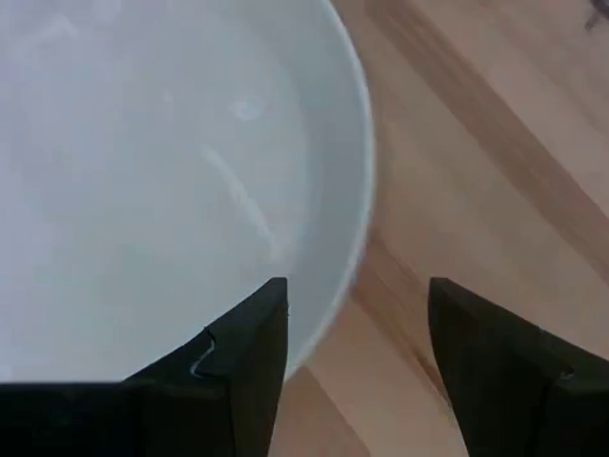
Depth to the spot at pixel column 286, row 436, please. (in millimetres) approximately 169 mm
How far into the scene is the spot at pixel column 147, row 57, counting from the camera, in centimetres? approximately 19.1 cm
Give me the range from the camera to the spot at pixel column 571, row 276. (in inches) approximately 5.9 in
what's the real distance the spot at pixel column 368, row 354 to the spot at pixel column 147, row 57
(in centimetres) approximately 16.2 cm
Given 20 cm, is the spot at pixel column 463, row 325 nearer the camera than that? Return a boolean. true
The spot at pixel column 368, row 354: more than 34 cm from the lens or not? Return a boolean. false
